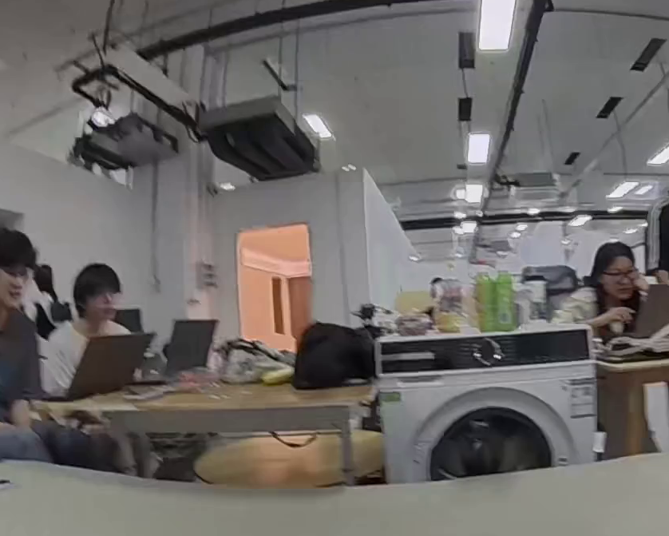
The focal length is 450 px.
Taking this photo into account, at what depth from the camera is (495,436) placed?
1.097 metres

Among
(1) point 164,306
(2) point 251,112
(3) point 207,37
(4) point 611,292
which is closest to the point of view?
(4) point 611,292

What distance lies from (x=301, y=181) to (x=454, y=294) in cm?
529.8

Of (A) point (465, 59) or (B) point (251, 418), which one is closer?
(B) point (251, 418)

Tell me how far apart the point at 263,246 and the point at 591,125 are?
648.3 cm

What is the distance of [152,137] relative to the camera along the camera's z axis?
5586 mm

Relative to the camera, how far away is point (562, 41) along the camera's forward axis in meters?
5.928

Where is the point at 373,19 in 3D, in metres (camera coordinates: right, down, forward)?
(0.409, -3.525, 5.881)

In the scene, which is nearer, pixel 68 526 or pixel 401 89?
pixel 68 526

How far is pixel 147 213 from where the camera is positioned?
6291 millimetres

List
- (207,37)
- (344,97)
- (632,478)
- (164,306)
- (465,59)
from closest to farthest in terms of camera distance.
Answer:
(632,478)
(207,37)
(164,306)
(465,59)
(344,97)

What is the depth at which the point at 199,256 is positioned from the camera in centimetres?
636.9

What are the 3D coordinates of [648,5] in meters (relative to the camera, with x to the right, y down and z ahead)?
(4.108, -3.928, 4.699)

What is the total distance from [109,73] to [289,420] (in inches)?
184.16

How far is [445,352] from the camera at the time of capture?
113.4cm

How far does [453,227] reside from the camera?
7616 millimetres

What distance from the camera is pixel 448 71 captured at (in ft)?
23.006

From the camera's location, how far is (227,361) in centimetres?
136.8

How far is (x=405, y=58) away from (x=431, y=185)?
2.379 meters

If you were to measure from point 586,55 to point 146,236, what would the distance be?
7284mm

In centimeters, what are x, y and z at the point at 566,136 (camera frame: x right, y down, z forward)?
(435.4, -269.0, 784.6)

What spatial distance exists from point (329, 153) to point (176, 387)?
23.715 feet

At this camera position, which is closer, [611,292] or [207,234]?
[611,292]
